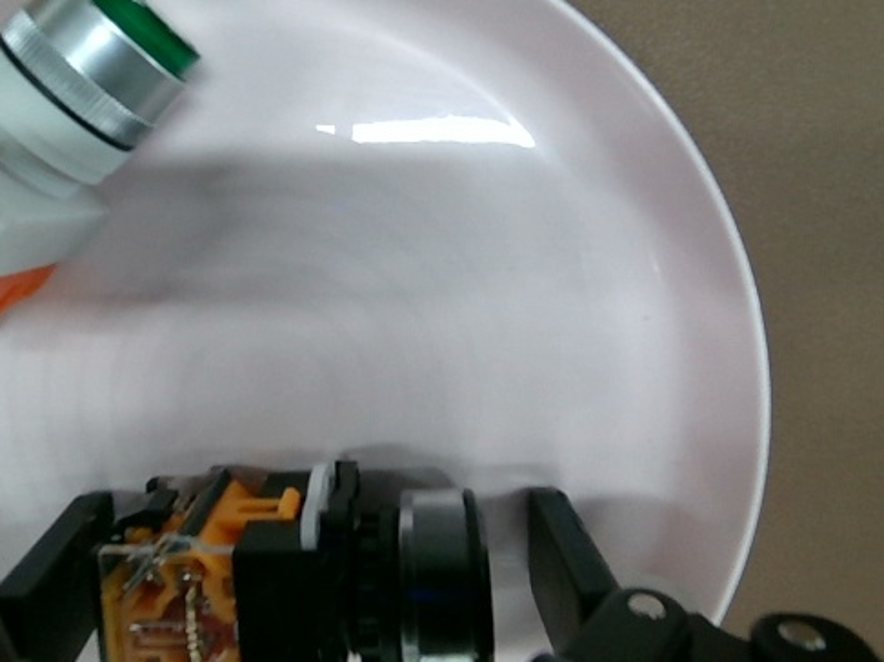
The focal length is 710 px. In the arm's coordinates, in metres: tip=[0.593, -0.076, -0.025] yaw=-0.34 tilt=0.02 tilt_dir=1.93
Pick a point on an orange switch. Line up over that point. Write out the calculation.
Orange switch: pixel (310, 586)
Spot straight below the gripper: (321, 506)
Error right in the picture ≈ 0.001 m
Error up in the picture ≈ 0.009 m (measured parallel to the ground, though from here the point appears below the landing spot)
Picture right, in the arm's axes = (cos(yaw), sin(yaw)) = (cos(-0.34), sin(-0.34)) = (0.943, -0.333)
Picture up, in the arm's axes = (-sin(yaw), cos(yaw)) = (0.333, 0.943)
Move = error right * picture right + error up * picture up = 0.001 * (0.943, -0.333) + 0.009 * (0.333, 0.943) = (0.004, 0.008) m
Target = tip + move = (0.593, -0.076) + (0.004, 0.008) = (0.597, -0.068) m
Distance to move = sqrt(0.004^2 + 0.008^2) = 0.009 m
Lined up already (within 0.02 m)? 0.009 < 0.02, so yes
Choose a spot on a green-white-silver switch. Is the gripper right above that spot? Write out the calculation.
Green-white-silver switch: pixel (0, 191)
Spot straight below the gripper: (321, 506)
Error right in the picture ≈ -0.044 m
Error up in the picture ≈ 0.076 m
Picture right, in the arm's axes = (cos(yaw), sin(yaw)) = (cos(-0.34), sin(-0.34)) = (0.943, -0.333)
Picture up, in the arm's axes = (-sin(yaw), cos(yaw)) = (0.333, 0.943)
Move = error right * picture right + error up * picture up = -0.044 * (0.943, -0.333) + 0.076 * (0.333, 0.943) = (-0.016, 0.086) m
Target = tip + move = (0.593, -0.076) + (-0.016, 0.086) = (0.577, 0.010) m
Distance to move = sqrt((-0.016)^2 + 0.086^2) = 0.087 m
Lined up (within 0.02 m)? 0.087 >= 0.02, so no
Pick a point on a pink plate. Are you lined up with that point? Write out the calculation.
Pink plate: pixel (510, 266)
Spot straight below the gripper: (321, 506)
Error right in the picture ≈ 0.038 m
Error up in the picture ≈ 0.059 m
Picture right, in the arm's axes = (cos(yaw), sin(yaw)) = (cos(-0.34), sin(-0.34)) = (0.943, -0.333)
Picture up, in the arm's axes = (-sin(yaw), cos(yaw)) = (0.333, 0.943)
Move = error right * picture right + error up * picture up = 0.038 * (0.943, -0.333) + 0.059 * (0.333, 0.943) = (0.055, 0.043) m
Target = tip + move = (0.593, -0.076) + (0.055, 0.043) = (0.648, -0.033) m
Distance to move = sqrt(0.055^2 + 0.043^2) = 0.070 m
Lined up (within 0.02 m)? 0.070 >= 0.02, so no
